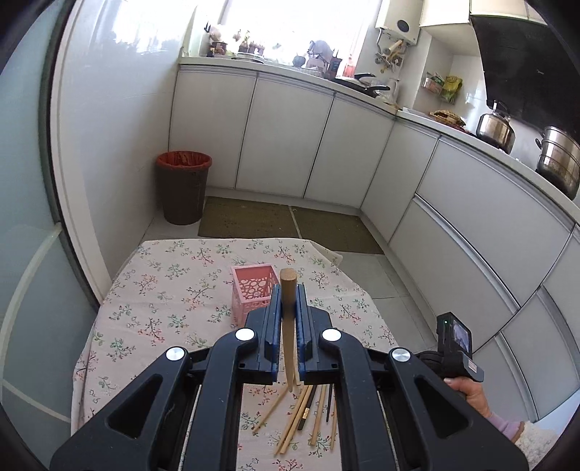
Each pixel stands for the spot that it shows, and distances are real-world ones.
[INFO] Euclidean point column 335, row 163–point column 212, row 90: 76.8 cm
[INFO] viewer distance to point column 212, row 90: 85.5 cm
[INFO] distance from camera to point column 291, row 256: 56.8 cm
